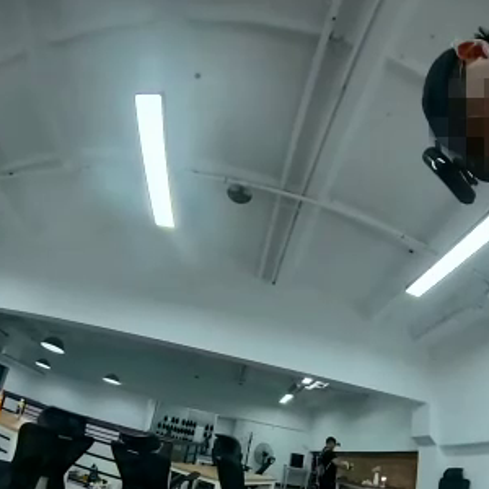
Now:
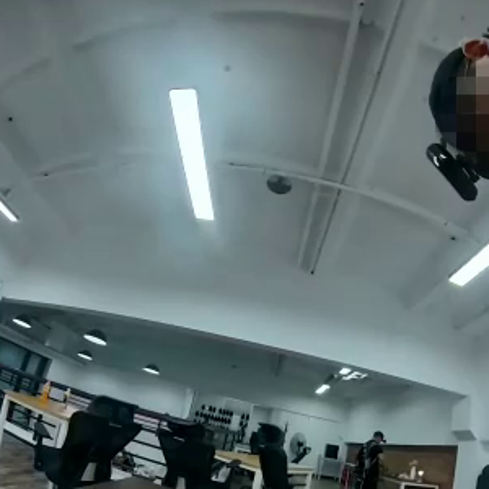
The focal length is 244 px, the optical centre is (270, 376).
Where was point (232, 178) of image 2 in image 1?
[194, 186]
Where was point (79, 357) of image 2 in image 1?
[36, 366]
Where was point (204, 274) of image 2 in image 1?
[165, 282]
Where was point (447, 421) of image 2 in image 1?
[407, 427]
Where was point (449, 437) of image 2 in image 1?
[409, 443]
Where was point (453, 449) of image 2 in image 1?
[414, 454]
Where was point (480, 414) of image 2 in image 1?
[438, 420]
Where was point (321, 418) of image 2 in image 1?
[286, 427]
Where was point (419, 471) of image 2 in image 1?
[382, 477]
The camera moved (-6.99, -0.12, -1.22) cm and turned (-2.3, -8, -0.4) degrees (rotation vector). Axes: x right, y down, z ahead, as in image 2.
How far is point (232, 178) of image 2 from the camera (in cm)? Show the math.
Same point in image 1: (194, 186)
Lens distortion: too large to triangulate
Depth by eye ≈ 220.0 cm
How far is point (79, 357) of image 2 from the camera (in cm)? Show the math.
Same point in image 1: (36, 366)
Lens distortion: too large to triangulate
Depth by eye ≈ 453.2 cm
